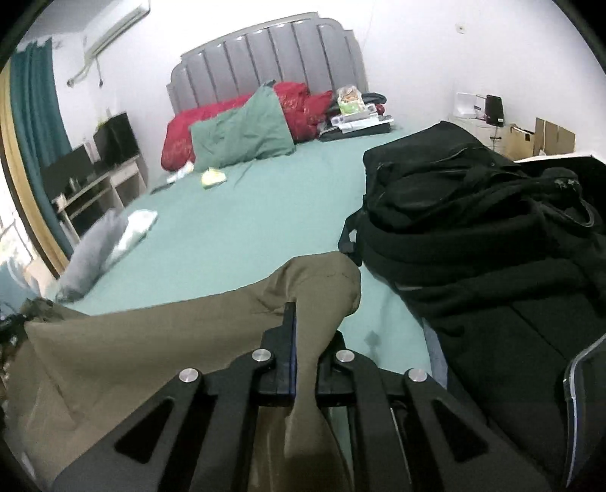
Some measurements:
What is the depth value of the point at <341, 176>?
Roughly 23.6 inches.
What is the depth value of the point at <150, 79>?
Roughly 47.2 inches.
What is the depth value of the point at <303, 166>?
Roughly 29.0 inches.
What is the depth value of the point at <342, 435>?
Roughly 5.4 inches.
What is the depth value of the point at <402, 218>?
Roughly 10.7 inches.
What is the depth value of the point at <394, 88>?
Roughly 51.9 inches.
